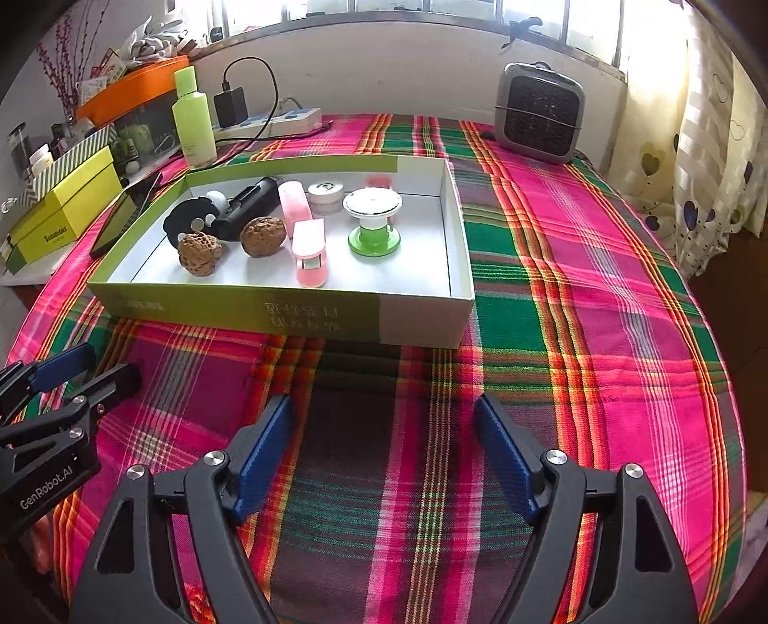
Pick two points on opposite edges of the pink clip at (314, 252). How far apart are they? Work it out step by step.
Real size ≈ 1.6 cm
Edge pixels: (294, 254), (325, 252)
Size in the image = √((325 − 294)² + (254 − 252)²) = 31 px
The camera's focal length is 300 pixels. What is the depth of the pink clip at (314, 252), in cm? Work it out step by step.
Distance = focal length × real size / size in the image = 300 × 1.6 / 31 = 15.5 cm
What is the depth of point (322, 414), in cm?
12.0
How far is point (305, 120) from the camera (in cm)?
34.7
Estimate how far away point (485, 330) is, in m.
0.146
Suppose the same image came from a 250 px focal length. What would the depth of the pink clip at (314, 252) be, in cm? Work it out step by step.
Distance = focal length × real size / size in the image = 250 × 1.6 / 31 = 12.9 cm
